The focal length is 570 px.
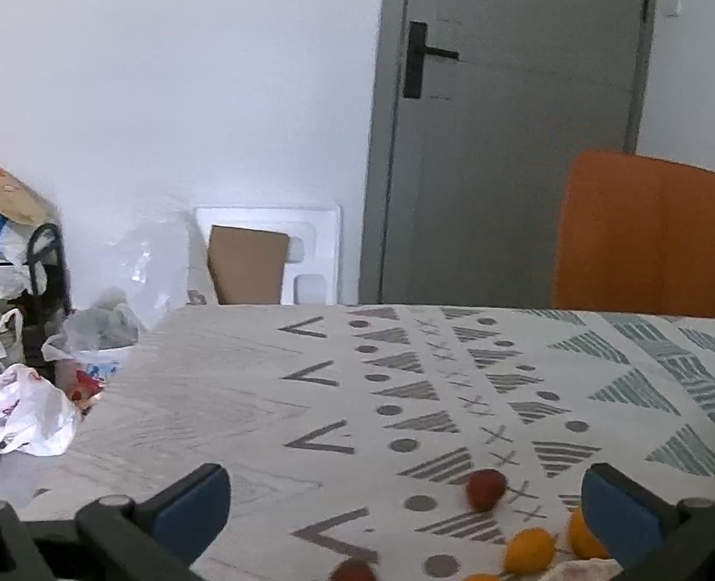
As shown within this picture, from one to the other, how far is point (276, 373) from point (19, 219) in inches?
58.30

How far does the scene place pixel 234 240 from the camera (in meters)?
1.703

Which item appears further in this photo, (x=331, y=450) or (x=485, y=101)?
(x=485, y=101)

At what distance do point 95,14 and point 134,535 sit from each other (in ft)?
5.982

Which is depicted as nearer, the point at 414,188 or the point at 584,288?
the point at 584,288

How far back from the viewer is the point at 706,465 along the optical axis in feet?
1.093

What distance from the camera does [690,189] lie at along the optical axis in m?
0.835

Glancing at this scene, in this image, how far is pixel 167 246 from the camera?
1.563m

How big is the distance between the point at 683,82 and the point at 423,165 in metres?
0.858

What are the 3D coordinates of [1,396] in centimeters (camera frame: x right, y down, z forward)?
(-93.7, 25.1, 124.2)

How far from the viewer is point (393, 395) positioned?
16.21 inches

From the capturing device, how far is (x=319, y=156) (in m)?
1.681

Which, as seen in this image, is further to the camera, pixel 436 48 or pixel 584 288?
pixel 436 48

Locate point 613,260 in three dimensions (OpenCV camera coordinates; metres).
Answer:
(0.381, -0.050, 0.785)

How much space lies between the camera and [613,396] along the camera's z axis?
1.364ft

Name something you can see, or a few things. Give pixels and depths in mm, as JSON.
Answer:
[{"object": "grey door", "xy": [514, 57], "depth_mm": 1596}, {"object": "dining table", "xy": [278, 391], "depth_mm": 411}, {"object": "orange chair", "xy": [669, 243], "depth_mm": 836}]

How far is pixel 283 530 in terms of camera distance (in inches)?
10.97

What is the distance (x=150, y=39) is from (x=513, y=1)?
43.25 inches
